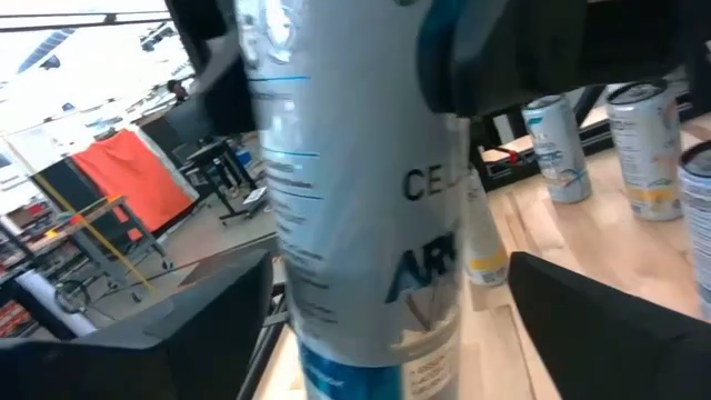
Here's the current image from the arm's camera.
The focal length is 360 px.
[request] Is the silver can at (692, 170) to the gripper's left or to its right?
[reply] right
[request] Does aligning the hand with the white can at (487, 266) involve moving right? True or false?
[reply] true
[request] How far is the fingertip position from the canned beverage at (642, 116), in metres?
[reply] 0.393 metres
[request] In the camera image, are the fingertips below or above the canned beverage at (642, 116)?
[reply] below
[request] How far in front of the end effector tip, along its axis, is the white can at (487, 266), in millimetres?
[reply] 291 millimetres
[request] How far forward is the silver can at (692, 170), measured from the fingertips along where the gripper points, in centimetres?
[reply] 14.1 centimetres
